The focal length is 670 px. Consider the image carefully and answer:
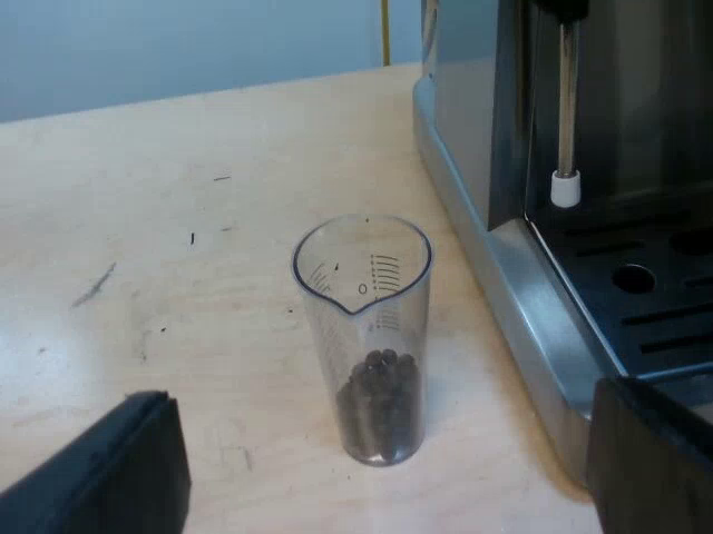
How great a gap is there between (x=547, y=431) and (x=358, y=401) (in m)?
0.087

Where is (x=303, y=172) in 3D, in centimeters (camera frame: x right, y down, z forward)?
(-4.5, -8.1, 49.2)

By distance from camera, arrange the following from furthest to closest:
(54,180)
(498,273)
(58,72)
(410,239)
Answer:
(58,72)
(54,180)
(498,273)
(410,239)

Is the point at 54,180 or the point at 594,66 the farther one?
the point at 54,180

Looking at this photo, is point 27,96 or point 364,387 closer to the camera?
point 364,387

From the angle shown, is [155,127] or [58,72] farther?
[58,72]

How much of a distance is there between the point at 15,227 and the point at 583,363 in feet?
1.272

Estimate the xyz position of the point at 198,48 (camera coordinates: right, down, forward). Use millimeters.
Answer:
(-251, -356, 1027)

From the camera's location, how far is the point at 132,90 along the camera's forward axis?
1055 millimetres

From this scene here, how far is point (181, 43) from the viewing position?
3.343ft

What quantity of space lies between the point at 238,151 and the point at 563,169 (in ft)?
0.949

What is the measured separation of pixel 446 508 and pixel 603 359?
3.64 inches

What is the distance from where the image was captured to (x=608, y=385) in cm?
11.0

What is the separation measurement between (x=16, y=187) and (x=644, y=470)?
51.5cm

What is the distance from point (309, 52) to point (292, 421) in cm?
83.9

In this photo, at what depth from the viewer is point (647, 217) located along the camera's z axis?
1.116ft

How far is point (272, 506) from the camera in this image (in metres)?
0.300

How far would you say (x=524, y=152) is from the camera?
0.322 metres

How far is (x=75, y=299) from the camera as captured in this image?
41.0 cm

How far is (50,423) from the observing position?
13.52 inches

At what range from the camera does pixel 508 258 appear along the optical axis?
13.02 inches

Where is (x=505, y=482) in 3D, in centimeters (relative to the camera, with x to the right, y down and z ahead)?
(6.2, 8.8, 30.0)

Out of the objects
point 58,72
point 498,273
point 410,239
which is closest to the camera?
point 410,239
